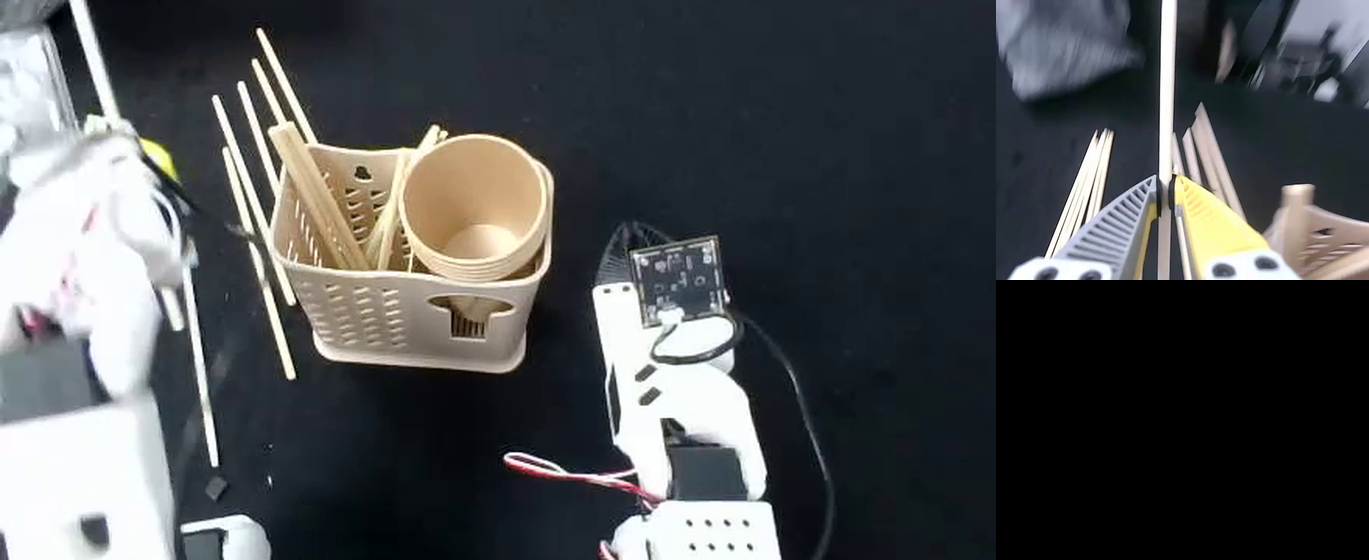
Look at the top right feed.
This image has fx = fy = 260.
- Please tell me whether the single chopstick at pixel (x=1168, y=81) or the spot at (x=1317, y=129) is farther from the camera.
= spot at (x=1317, y=129)
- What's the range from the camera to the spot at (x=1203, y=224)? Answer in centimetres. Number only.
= 9.7
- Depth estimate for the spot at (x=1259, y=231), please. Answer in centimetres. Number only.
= 32.3
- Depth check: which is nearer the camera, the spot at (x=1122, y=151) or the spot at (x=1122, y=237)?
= spot at (x=1122, y=237)
